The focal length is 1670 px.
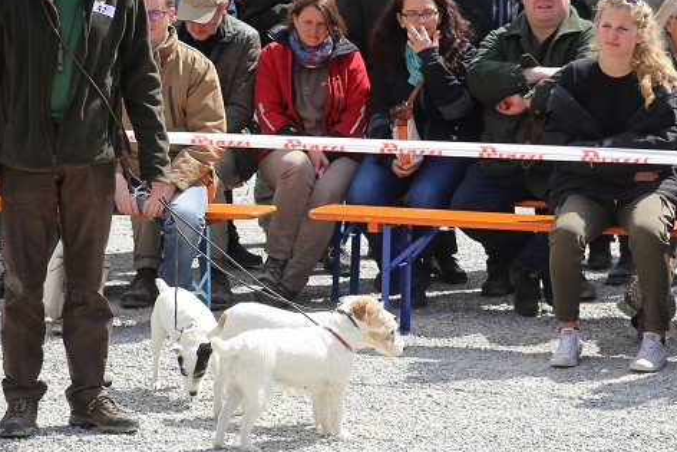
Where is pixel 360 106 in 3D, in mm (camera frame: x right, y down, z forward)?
(115, -618, 8667)

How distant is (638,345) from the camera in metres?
7.67

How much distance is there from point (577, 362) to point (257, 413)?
200cm

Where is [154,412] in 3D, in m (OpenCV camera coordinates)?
(-0.71, 0.71, 6.41)

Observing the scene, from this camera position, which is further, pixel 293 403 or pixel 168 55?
pixel 168 55

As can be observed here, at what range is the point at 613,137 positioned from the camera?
7765mm

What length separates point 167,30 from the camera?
8094 mm

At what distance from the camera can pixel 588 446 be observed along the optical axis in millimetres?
5923

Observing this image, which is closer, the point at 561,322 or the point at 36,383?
the point at 36,383

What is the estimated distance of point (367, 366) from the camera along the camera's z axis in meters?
7.20

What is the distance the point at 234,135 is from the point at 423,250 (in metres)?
1.10

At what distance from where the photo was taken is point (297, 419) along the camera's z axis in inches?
249

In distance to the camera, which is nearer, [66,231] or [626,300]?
[66,231]

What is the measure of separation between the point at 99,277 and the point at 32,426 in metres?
0.60

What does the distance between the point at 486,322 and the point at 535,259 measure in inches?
15.2

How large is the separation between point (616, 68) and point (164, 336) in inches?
98.7

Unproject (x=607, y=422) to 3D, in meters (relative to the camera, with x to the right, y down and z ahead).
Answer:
(1.00, 0.73, 6.29)

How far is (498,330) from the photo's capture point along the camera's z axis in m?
7.98

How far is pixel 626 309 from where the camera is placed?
8.14 meters

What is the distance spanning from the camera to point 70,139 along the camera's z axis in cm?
576

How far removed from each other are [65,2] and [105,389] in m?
1.47
